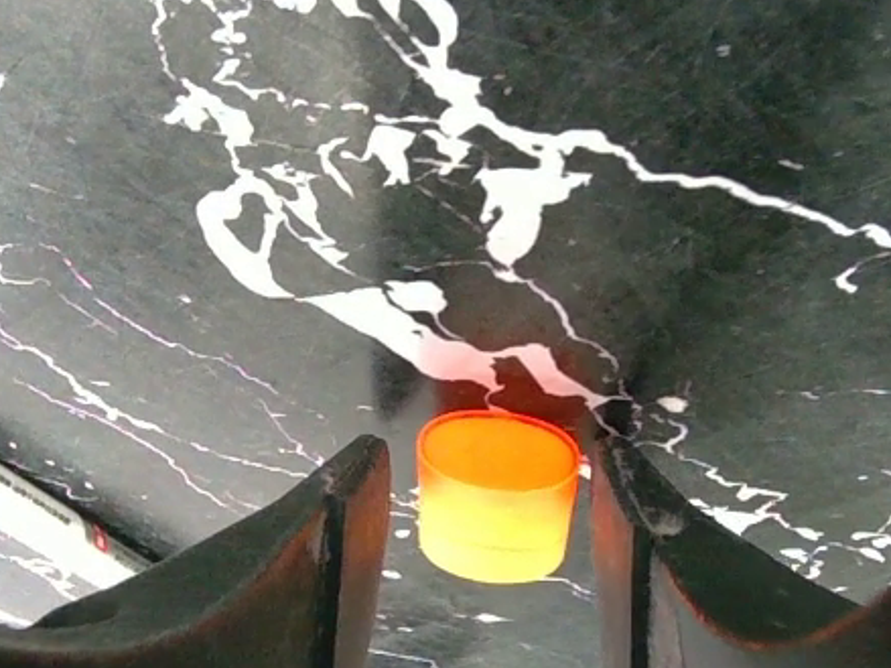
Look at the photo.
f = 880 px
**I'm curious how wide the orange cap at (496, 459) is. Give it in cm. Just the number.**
2.5

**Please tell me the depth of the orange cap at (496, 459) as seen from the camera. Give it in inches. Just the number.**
5.5

